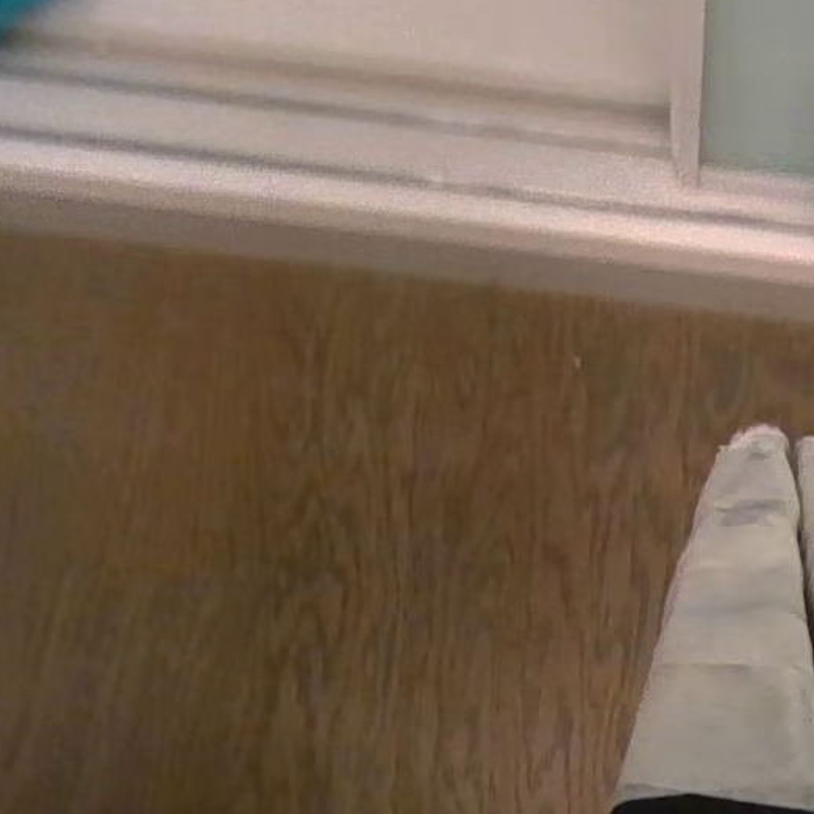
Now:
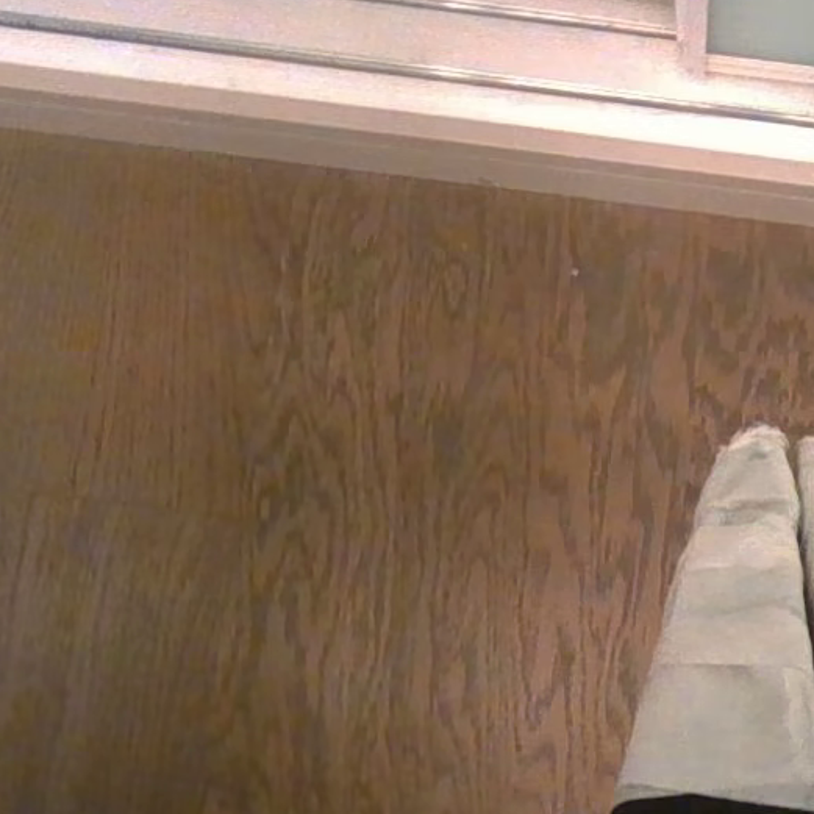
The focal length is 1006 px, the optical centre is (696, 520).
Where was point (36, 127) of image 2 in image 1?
[85, 231]
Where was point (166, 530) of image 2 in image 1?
[187, 600]
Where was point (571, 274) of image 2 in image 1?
[573, 363]
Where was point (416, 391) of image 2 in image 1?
[428, 470]
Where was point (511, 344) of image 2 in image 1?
[517, 427]
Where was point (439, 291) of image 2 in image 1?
[451, 379]
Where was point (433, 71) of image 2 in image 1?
[451, 180]
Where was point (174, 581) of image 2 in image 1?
[192, 649]
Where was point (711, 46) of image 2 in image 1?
[703, 156]
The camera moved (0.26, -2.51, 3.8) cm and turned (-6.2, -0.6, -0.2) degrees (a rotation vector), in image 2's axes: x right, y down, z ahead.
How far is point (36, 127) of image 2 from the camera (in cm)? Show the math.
Same point in image 1: (85, 231)
Lens distortion: too large to triangulate
Estimated depth ≈ 61.7 cm
